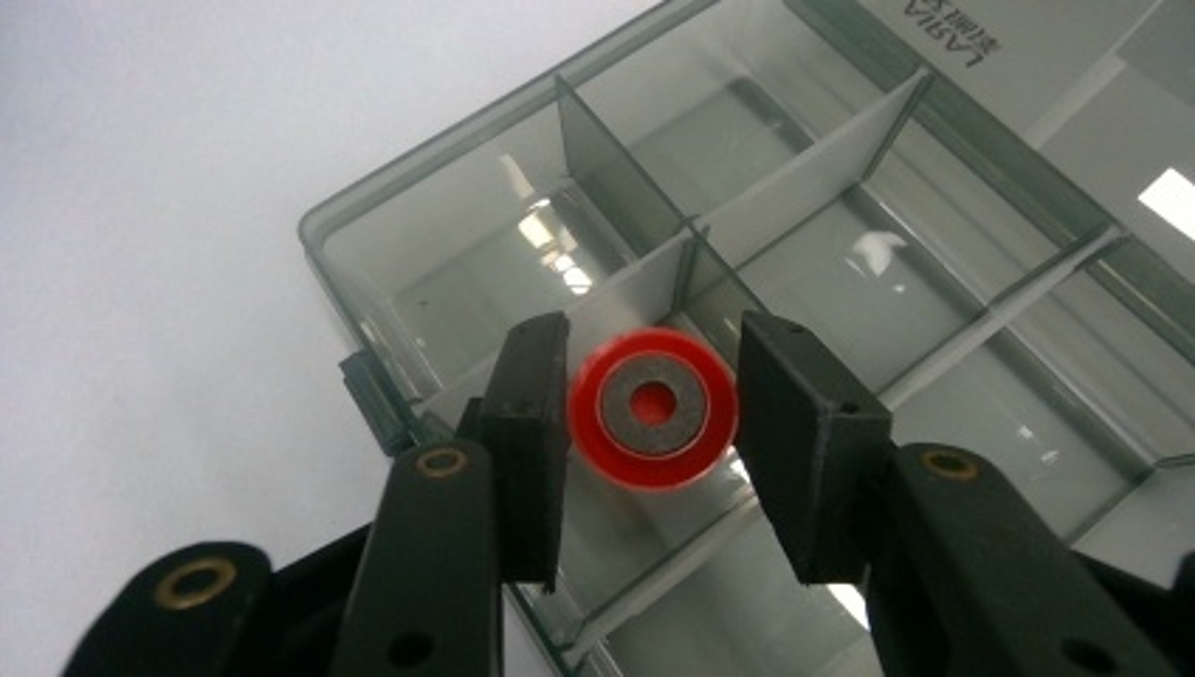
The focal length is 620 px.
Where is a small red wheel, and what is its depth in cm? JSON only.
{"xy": [652, 401], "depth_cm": 9.0}
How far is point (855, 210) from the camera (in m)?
0.16
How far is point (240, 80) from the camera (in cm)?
18.7
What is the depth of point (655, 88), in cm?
17.2
